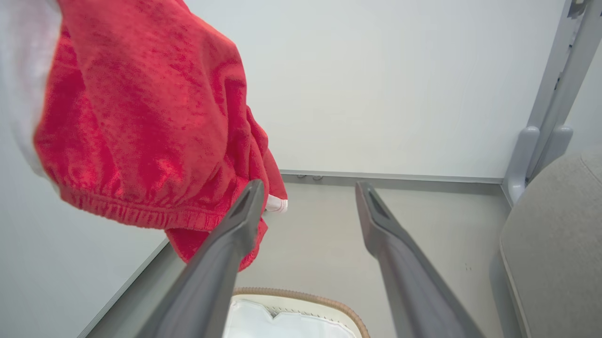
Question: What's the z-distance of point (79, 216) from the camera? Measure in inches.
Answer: Around 19 in.

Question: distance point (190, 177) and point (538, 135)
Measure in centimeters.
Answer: About 76 cm apart.

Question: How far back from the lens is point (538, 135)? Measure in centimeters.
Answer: 53 cm, roughly.

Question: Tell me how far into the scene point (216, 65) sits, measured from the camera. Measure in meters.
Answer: Approximately 0.14 m.

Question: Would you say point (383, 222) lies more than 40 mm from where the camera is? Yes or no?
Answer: yes

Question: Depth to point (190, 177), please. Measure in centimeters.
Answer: Approximately 13 cm.

